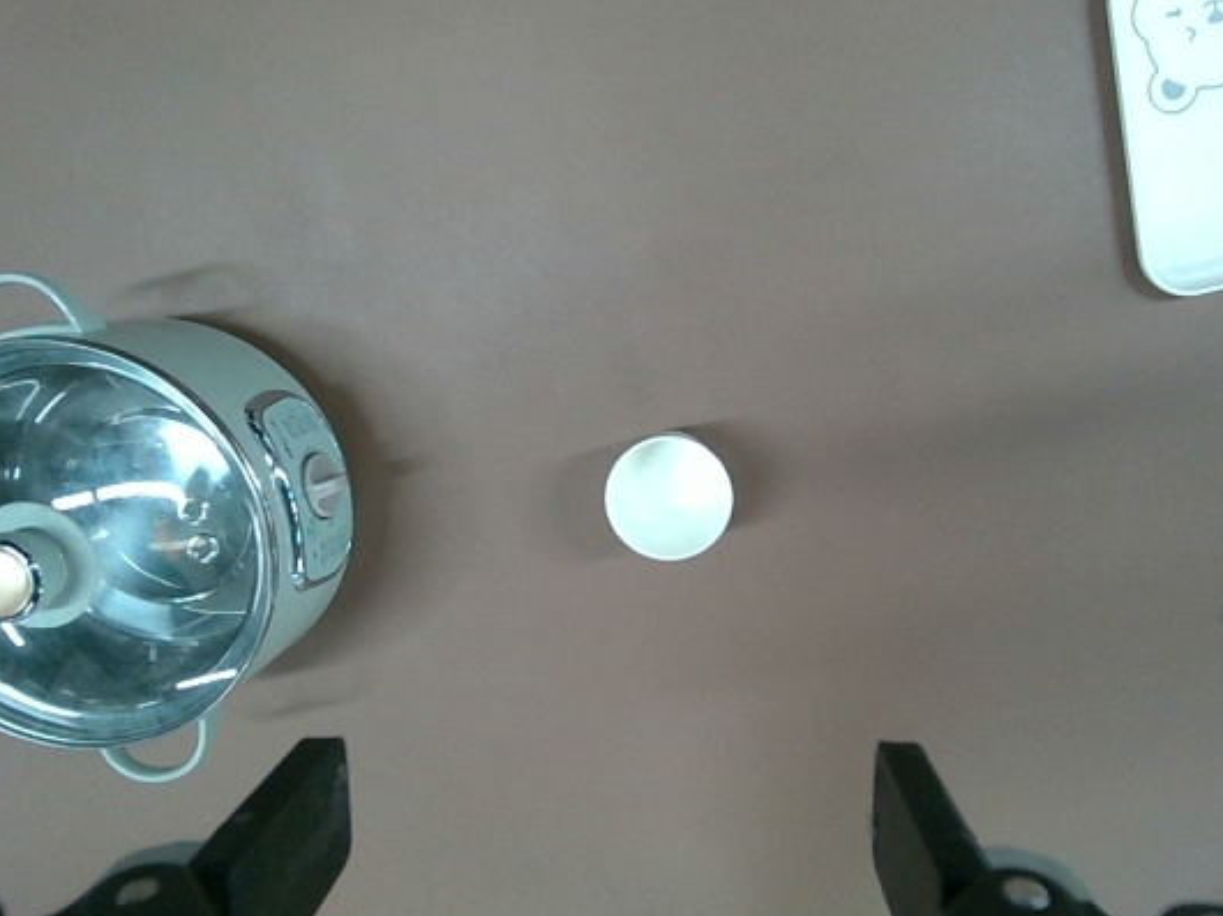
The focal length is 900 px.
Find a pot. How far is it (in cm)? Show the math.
Pixel: (139, 499)
Opposite edges: (36, 740), (189, 322)
Span in the image = √((189 − 36)² + (740 − 322)²) = 445 px
Physical span ≈ 26.4 cm
Depth = focal length × physical span ÷ span in the image = 900 × 26.4 ÷ 445 = 53.4 cm
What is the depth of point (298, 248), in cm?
60.1
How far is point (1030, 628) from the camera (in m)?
0.638
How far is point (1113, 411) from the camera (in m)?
0.609
